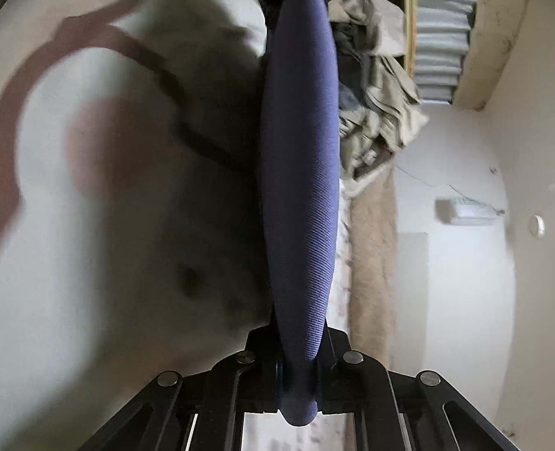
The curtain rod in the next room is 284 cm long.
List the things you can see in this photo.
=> A gripper with black jaws, purple-blue fabric, pale patterned fabric, a pile of crumpled clothes or cloth, and a white wall with a small white fixture are in view.
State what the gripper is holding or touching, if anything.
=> Purple-blue fabric
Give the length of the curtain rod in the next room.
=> The curtain rod in the next room is 284 cm long.
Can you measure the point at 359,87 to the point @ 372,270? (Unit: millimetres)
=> 722mm
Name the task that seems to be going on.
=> Handling or folding fabric
